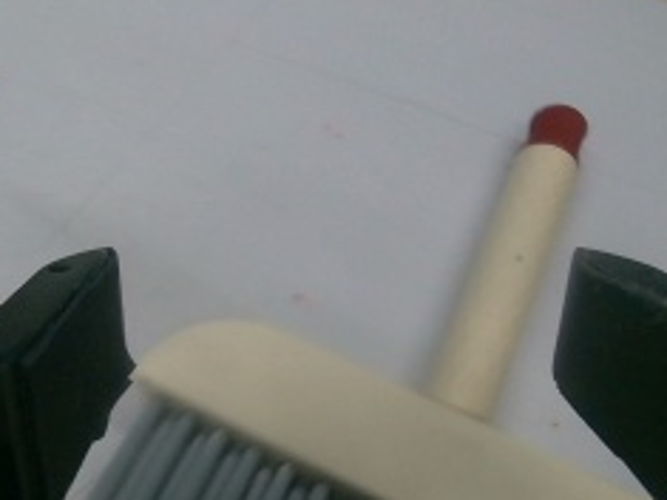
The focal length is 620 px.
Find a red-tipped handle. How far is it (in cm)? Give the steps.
Pixel: (512, 259)
Endpoints: (479, 245), (543, 269)
Span in pixels = √((543 − 479)² + (269 − 245)²) = 68 px
True span ≈ 2.3 cm
Distance from the camera = focal length × true span / span in pixels = 620 × 2.3 / 68 = 21.0 cm
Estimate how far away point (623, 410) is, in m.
0.08
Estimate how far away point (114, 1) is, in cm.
29.1
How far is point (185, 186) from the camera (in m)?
0.23
